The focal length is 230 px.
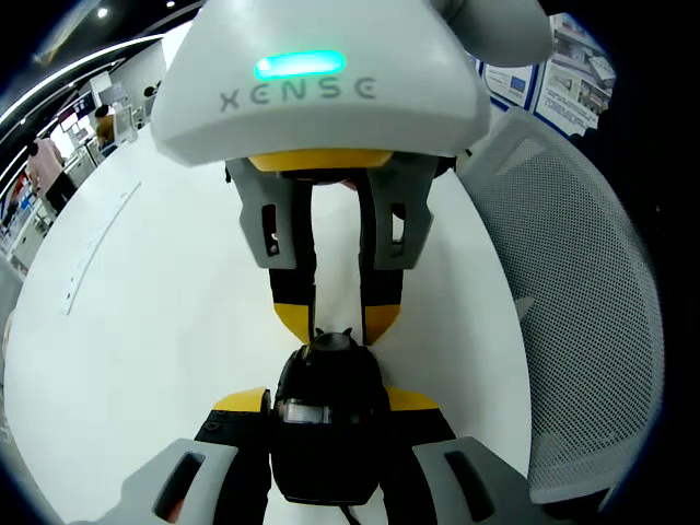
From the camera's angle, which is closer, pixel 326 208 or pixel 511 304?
pixel 511 304

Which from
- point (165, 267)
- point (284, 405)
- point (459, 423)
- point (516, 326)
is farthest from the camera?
point (165, 267)

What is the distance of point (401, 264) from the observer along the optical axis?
4.41 inches

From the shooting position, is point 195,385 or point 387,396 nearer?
point 387,396

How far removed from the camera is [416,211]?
3.69 inches

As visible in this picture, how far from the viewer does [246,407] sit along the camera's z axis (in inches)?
3.13

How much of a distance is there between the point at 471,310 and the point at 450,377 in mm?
65

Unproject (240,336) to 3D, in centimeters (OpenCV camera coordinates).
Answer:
(-7.6, 4.7, 16.8)

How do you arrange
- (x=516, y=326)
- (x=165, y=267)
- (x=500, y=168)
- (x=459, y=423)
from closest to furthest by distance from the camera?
(x=459, y=423) → (x=516, y=326) → (x=165, y=267) → (x=500, y=168)

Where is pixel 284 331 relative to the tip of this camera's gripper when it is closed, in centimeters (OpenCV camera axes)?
(-4.3, -1.6, 5.5)

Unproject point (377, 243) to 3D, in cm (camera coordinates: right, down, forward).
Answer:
(1.8, -1.5, 10.4)

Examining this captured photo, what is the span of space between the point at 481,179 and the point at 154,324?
0.448 meters

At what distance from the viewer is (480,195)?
0.280 metres

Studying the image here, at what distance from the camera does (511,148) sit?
0.713 ft

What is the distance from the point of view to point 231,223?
23.4 centimetres

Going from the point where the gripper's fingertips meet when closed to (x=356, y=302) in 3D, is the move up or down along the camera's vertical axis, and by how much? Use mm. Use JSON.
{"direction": "up", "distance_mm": 38}

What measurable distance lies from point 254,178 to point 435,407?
120mm

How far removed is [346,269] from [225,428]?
0.519 feet

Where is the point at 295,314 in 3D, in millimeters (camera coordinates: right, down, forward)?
(-24, 22, 131)

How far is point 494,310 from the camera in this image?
0.584 feet

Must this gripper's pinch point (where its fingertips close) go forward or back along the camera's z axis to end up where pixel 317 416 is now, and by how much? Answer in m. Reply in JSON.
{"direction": "back", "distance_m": 0.045}

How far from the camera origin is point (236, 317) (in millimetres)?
176

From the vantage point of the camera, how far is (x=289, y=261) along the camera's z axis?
0.369 ft

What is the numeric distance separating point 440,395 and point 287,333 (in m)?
0.125

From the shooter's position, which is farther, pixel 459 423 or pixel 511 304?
pixel 511 304

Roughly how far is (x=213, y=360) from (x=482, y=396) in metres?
0.213

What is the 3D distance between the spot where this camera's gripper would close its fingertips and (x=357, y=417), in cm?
4.5
